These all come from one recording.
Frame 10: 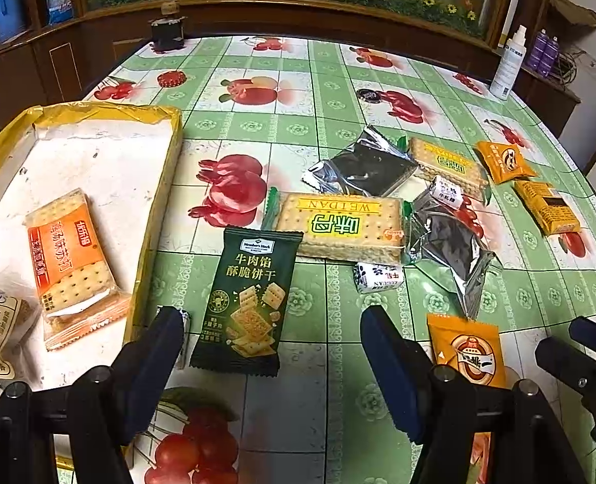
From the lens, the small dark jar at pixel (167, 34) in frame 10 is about forty-three centimetres away.
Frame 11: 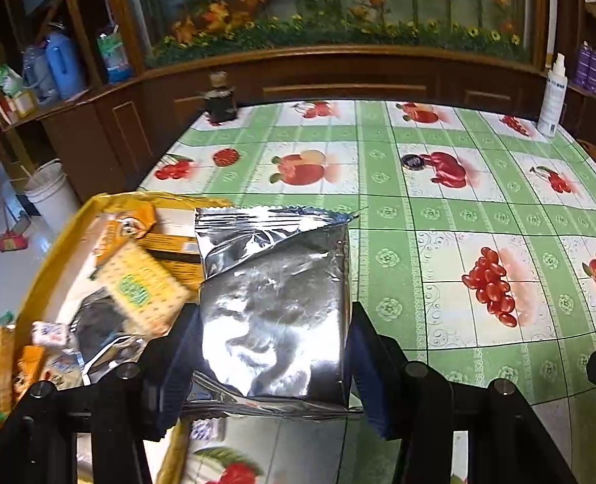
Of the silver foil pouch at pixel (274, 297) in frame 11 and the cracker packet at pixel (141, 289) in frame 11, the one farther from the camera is the cracker packet.
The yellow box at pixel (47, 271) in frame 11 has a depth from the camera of twenty-five centimetres.
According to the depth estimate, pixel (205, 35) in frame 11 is one hundred five centimetres from the camera.
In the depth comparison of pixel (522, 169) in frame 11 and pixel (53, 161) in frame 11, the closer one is pixel (522, 169) in frame 11.
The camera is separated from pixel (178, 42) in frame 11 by one hundred eight centimetres.
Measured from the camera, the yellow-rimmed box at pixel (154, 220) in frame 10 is nineteen centimetres away.
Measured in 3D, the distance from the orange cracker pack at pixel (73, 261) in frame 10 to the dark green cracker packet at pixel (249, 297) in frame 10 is twelve centimetres.
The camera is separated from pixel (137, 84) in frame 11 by one hundred fourteen centimetres.
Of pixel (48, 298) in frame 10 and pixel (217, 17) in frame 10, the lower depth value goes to pixel (48, 298) in frame 10.
